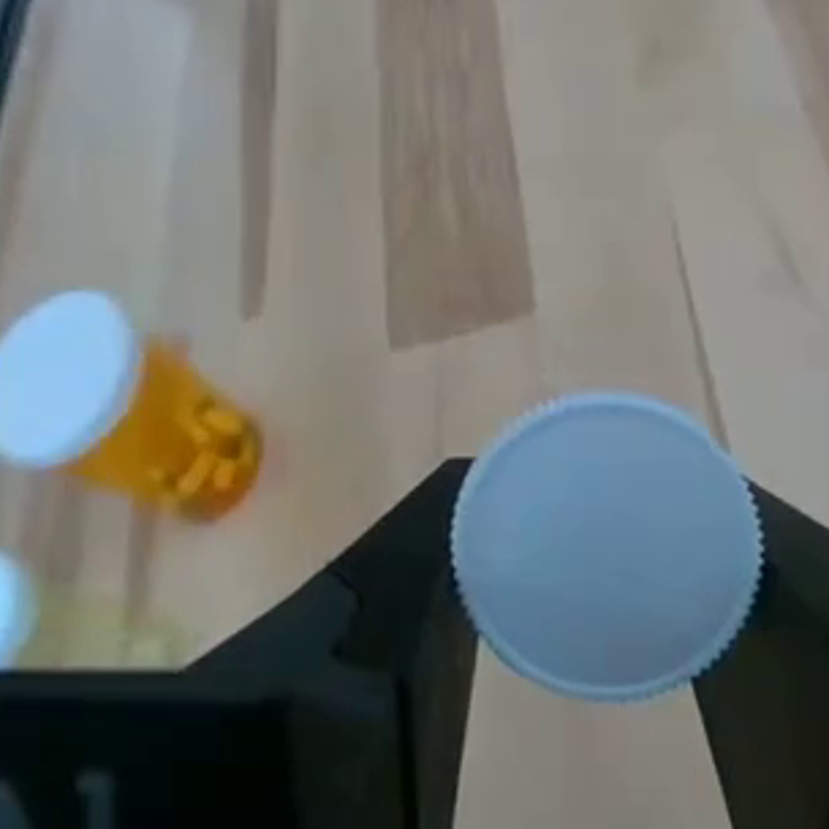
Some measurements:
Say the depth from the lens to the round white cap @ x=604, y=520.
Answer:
7.6 centimeters
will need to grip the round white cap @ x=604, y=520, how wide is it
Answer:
2.6 centimeters
